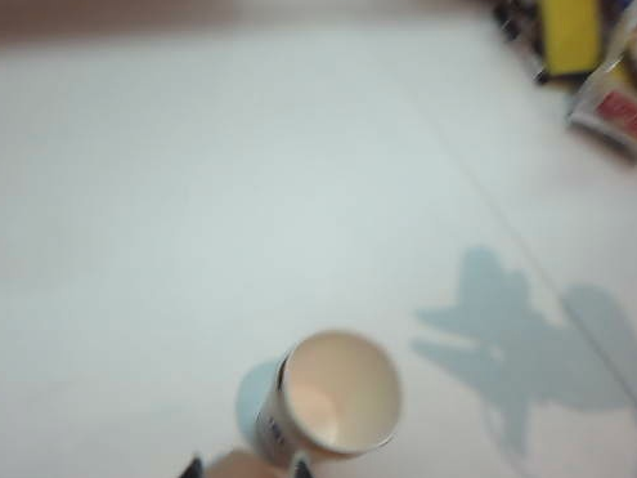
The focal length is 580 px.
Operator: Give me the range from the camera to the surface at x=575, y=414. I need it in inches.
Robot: Close to 20 inches.
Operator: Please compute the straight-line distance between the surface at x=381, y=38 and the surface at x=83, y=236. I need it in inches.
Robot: Roughly 18 inches.
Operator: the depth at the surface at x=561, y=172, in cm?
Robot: The surface at x=561, y=172 sits about 71 centimetres away.
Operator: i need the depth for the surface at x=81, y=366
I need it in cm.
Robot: 40 centimetres.
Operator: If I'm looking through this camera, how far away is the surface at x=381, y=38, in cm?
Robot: 75 centimetres from the camera.
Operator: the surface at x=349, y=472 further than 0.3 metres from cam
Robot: Yes.
